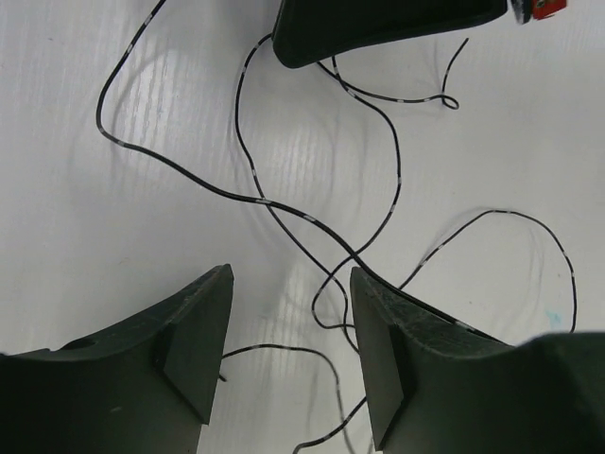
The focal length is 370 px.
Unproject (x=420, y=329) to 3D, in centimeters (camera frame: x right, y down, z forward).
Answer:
(2.5, 2.2, 8.2)

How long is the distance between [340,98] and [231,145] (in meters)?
0.061

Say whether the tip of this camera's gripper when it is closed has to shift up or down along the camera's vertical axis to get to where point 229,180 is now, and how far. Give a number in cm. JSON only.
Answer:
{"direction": "up", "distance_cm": 4.0}

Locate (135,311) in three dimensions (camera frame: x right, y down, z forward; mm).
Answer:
(-72, 33, 155)

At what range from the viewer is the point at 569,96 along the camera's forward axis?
0.247m

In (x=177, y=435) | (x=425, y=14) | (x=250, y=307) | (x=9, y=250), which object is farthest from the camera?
(x=250, y=307)

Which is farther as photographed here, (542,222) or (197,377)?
(542,222)

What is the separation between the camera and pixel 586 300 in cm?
26.8

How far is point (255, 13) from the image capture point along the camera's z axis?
16.6cm

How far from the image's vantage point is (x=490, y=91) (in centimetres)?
22.0

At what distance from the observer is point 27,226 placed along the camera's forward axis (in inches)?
5.48

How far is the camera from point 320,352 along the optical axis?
7.44 inches

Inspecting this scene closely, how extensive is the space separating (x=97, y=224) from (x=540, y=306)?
0.883 feet

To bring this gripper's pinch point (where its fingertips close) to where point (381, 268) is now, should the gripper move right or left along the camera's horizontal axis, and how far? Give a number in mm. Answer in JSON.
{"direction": "right", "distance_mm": 47}

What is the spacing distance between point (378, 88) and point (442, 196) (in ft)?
0.232

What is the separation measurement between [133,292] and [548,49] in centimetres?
28.3

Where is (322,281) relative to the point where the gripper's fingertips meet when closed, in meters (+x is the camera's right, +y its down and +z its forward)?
(0.015, 0.008, 0.037)

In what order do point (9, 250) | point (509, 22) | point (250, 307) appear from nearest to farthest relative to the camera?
point (9, 250) < point (250, 307) < point (509, 22)

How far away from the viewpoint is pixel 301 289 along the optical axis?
183 mm

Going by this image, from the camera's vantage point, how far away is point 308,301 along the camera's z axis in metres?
0.185

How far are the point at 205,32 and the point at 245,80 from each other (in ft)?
0.083

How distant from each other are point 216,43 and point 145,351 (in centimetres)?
13.8

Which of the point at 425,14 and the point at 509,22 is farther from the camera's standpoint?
the point at 509,22

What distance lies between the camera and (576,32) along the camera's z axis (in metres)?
0.245

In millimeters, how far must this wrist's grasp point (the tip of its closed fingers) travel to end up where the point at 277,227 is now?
33

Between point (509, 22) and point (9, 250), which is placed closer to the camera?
point (9, 250)

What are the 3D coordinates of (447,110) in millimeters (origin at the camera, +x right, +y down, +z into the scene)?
(81, -70, 209)
